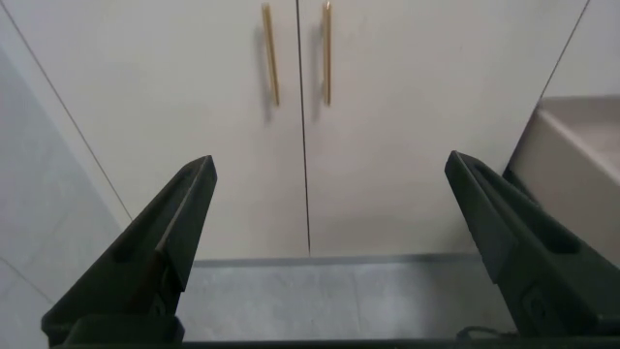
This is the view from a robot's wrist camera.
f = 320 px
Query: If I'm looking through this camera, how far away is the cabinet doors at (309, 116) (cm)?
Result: 53.9 centimetres
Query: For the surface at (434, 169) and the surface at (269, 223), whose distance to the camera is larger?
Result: The surface at (269, 223)
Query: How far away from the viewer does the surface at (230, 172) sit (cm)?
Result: 61.2 centimetres
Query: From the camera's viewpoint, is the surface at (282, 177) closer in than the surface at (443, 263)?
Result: Yes
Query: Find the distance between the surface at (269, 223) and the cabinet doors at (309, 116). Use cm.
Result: 28.7 centimetres
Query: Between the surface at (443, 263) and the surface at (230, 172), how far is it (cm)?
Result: 65.1 centimetres
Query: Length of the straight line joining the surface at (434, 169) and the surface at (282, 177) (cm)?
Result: 30.2 centimetres
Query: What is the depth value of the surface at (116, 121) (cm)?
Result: 53.2 centimetres
